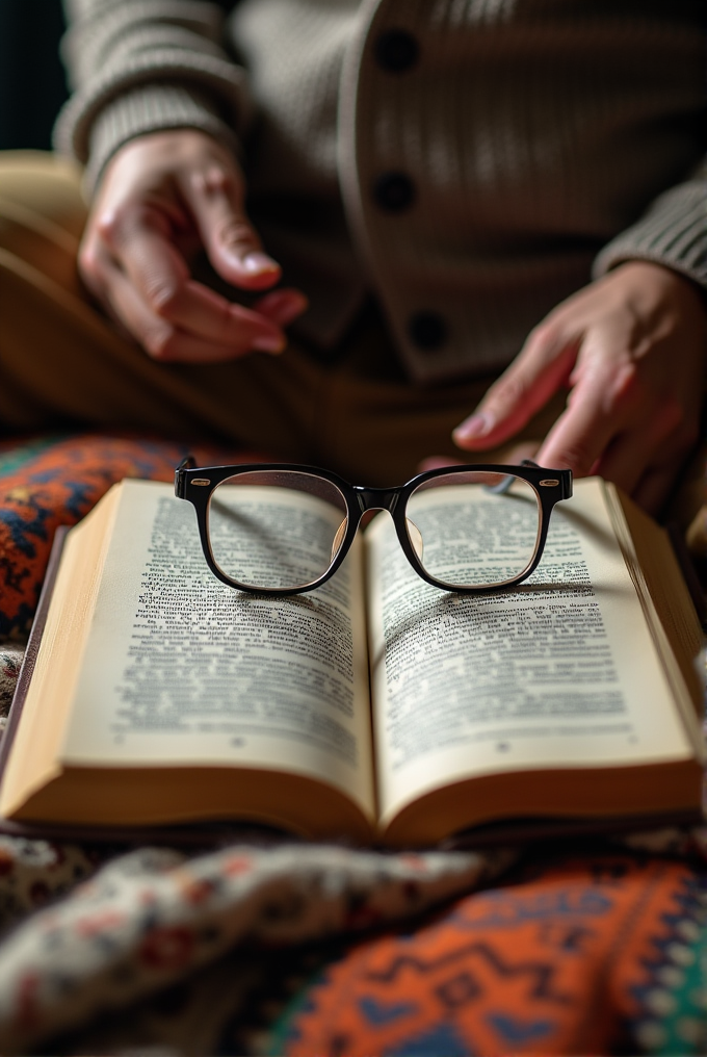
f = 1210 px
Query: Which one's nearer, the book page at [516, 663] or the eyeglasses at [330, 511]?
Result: Closer: the book page
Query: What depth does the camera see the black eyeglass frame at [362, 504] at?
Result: About 446 mm.
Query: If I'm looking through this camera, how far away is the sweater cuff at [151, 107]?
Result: That's 577 mm.
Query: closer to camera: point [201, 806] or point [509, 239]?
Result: point [201, 806]
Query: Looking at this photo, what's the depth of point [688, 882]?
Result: Approximately 357 mm.
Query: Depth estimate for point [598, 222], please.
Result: I'd say 559 mm.
